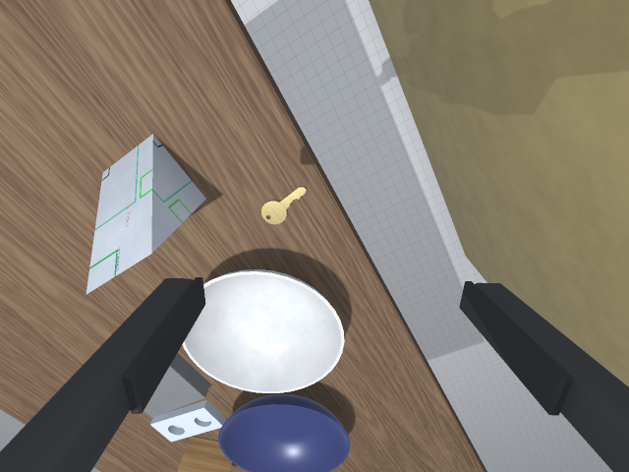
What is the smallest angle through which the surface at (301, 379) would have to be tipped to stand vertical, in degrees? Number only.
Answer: 27
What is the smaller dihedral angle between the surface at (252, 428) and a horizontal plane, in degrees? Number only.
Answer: 31
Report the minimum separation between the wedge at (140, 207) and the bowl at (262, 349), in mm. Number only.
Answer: 52
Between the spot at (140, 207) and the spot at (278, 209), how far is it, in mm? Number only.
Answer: 101
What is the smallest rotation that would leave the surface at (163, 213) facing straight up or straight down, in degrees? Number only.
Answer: 90
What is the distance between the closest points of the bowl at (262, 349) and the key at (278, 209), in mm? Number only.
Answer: 40
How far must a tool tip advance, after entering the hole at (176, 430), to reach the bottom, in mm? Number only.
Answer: 9
